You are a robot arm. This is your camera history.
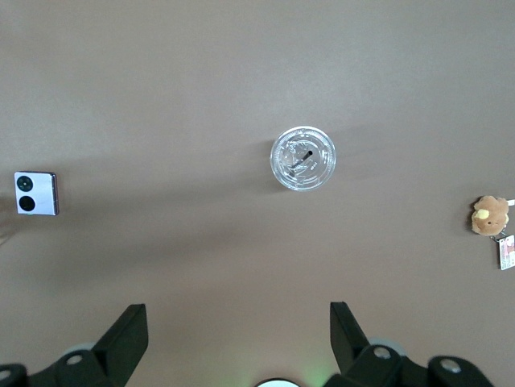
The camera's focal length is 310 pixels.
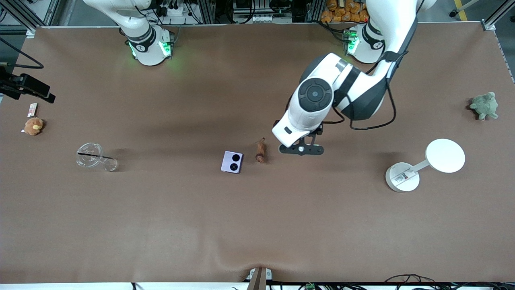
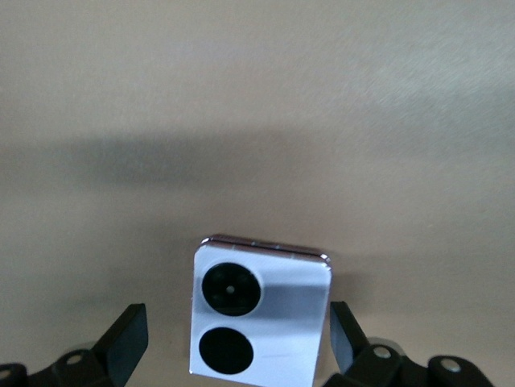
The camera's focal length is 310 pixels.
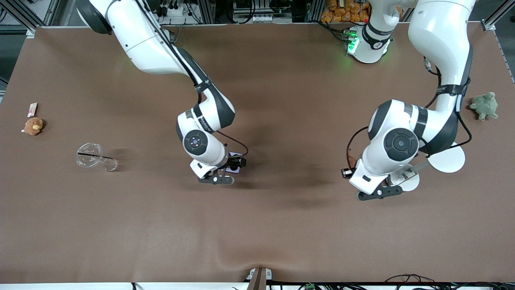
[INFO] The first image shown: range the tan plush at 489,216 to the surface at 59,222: 86 centimetres.
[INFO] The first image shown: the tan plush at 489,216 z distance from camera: 60 centimetres.
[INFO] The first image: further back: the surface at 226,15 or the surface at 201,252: The surface at 201,252.
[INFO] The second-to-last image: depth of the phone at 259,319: 17 centimetres.
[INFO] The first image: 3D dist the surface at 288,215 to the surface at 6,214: 58 centimetres.
